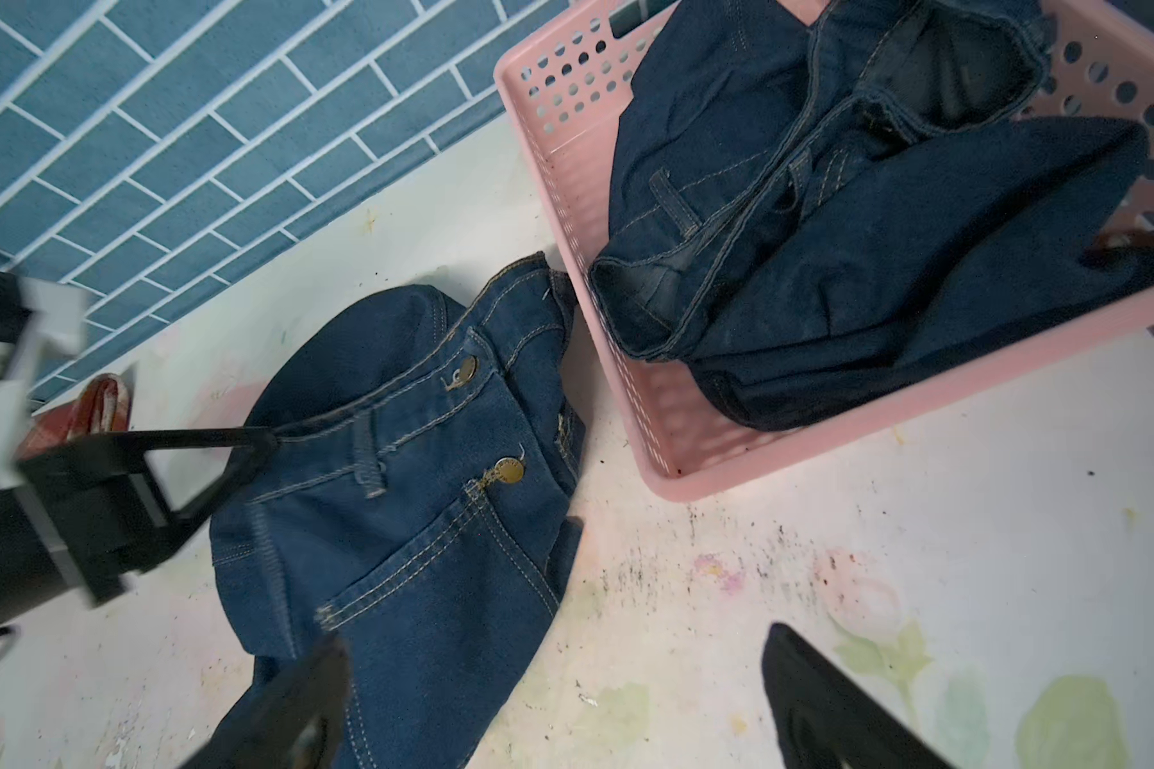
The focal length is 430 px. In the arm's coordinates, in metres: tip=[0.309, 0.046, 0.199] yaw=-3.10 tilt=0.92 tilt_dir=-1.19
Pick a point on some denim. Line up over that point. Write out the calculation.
Denim: pixel (378, 543)
Spot straight below the gripper: (671, 609)
Error right in the image: about -0.152 m
Error up in the image: about 0.034 m
Image right, in the arm's axes = (cos(yaw), sin(yaw)) = (cos(-3.10), sin(-3.10)) = (-0.999, -0.042)
Image up, in the arm's axes = (-sin(yaw), cos(yaw)) = (0.042, -0.999)
Move = error right * image right + error up * image up = -0.152 * (-0.999, -0.042) + 0.034 * (0.042, -0.999) = (0.153, -0.028) m
Goal = tip + move = (0.309, 0.046) + (0.153, -0.028) = (0.462, 0.018) m
Length of the move = sqrt(0.153^2 + (-0.028)^2) = 0.156 m
Lined up to begin with (within 0.02 m)? 0.156 >= 0.02, so no
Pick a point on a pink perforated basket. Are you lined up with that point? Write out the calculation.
Pink perforated basket: pixel (566, 75)
Spot straight below the gripper: (671, 609)
Error right in the image: about -0.033 m
Error up in the image: about 0.375 m
Image right, in the arm's axes = (cos(yaw), sin(yaw)) = (cos(-3.10), sin(-3.10)) = (-0.999, -0.042)
Image up, in the arm's axes = (-sin(yaw), cos(yaw)) = (0.042, -0.999)
Move = error right * image right + error up * image up = -0.033 * (-0.999, -0.042) + 0.375 * (0.042, -0.999) = (0.049, -0.373) m
Goal = tip + move = (0.309, 0.046) + (0.049, -0.373) = (0.358, -0.327) m
Length of the move = sqrt(0.049^2 + (-0.373)^2) = 0.376 m
Lined up (within 0.02 m)? 0.376 >= 0.02, so no
